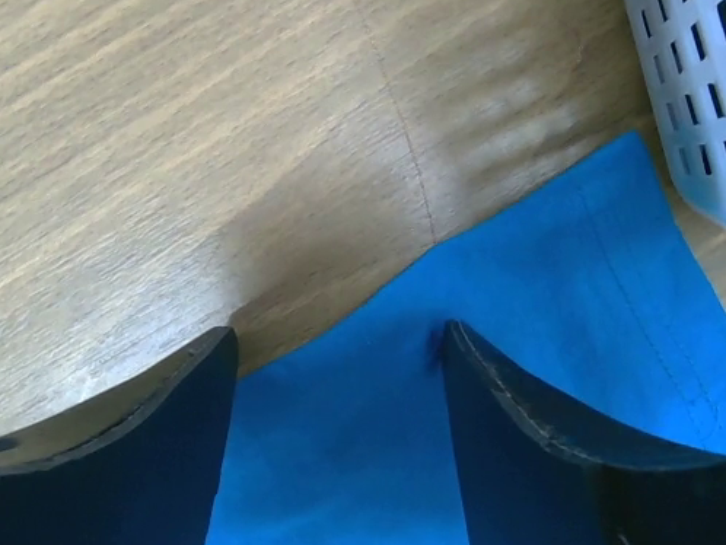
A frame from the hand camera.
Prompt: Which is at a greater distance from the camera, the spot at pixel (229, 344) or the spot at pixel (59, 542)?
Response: The spot at pixel (229, 344) sits farther back.

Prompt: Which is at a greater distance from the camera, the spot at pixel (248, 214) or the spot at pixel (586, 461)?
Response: The spot at pixel (248, 214) sits farther back.

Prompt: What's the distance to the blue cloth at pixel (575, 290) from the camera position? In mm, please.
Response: 152 mm from the camera.

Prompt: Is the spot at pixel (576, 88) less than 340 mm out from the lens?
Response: yep

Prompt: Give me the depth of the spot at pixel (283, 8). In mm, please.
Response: 146 mm.

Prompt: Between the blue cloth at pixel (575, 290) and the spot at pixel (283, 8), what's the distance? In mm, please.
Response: Approximately 105 mm.

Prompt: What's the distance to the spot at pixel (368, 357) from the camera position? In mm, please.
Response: About 153 mm.

